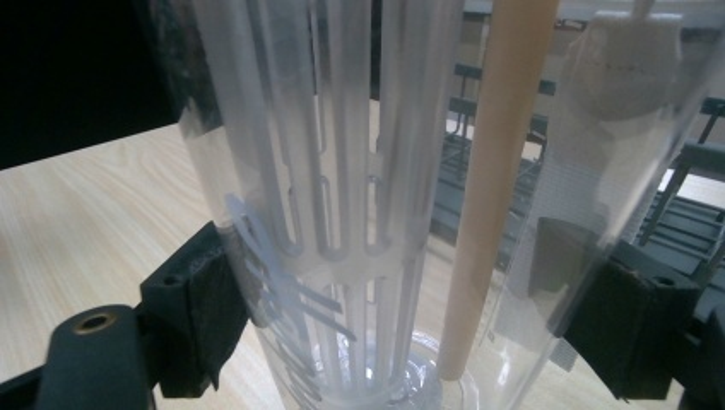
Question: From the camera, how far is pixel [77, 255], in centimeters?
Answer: 25.9 cm

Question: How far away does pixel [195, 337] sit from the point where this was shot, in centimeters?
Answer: 6.3 cm

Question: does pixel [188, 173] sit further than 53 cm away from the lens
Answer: Nope

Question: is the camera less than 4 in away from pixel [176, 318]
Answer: Yep

